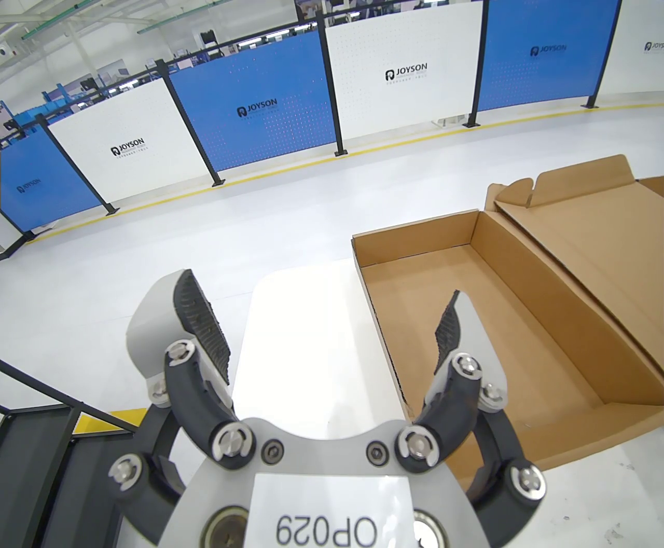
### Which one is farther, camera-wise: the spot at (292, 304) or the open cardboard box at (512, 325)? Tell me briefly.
The spot at (292, 304), it's more distant.

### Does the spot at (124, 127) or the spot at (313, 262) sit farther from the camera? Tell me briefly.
The spot at (124, 127), it's more distant.

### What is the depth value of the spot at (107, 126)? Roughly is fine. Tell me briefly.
I'd estimate 2.4 m.

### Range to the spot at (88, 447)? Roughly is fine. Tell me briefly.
Estimated at 0.8 m.

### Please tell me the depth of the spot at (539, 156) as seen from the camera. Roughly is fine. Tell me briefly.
2.0 m, roughly.

